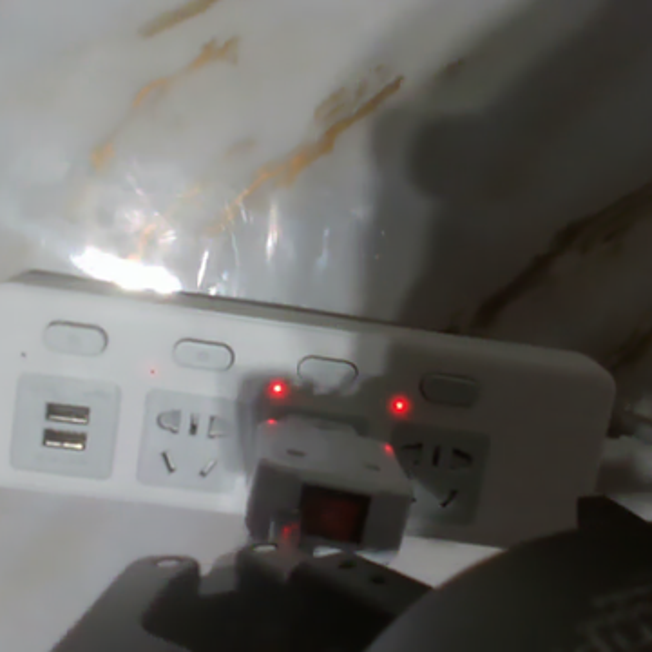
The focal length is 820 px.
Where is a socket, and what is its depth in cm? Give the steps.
Position in the image: (189, 450)
Edge pixels: (143, 436), (240, 447)
Apparent span = sqrt((240 - 143)**2 + (447 - 436)**2) = 98 px
True span ~ 3.3 cm
Distance from the camera = focal length * true span / apparent span = 820 * 3.3 / 98 = 27.6 cm
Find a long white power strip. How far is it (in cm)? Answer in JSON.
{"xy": [129, 383], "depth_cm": 27.0}
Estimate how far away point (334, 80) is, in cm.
28.9
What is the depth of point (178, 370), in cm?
27.1
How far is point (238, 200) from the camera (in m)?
0.294
